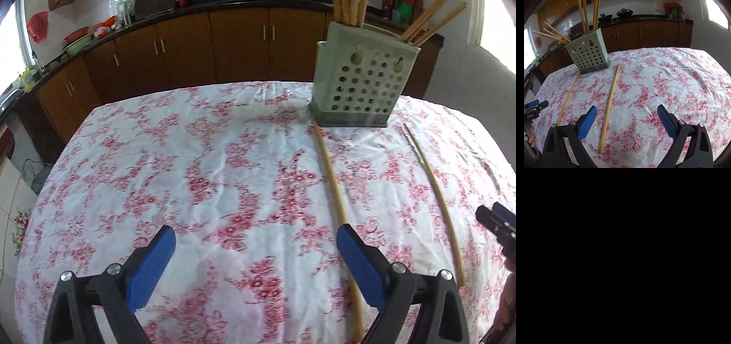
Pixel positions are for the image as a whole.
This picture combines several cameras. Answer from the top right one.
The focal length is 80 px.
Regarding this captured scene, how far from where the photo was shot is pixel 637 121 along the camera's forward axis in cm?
13.9

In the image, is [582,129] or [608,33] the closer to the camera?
[582,129]

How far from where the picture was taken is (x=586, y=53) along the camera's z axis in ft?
0.74

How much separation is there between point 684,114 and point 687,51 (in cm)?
37.0

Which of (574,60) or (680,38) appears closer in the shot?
(574,60)

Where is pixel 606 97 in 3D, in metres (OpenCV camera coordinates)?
(-0.052, 0.034, 0.188)

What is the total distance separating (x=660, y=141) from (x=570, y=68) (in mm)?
494

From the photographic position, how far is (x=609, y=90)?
204 millimetres

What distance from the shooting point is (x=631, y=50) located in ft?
1.16

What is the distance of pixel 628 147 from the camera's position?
10.6 centimetres

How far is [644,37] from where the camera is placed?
1.18 m

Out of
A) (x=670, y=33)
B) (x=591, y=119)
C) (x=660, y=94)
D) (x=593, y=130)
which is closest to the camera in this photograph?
(x=591, y=119)

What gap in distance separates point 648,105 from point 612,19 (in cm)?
160.9

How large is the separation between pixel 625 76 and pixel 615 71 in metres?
0.04

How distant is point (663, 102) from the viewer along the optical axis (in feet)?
0.51

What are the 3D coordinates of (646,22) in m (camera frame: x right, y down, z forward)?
(0.317, -0.995, 0.982)

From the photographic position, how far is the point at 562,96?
8.53 inches
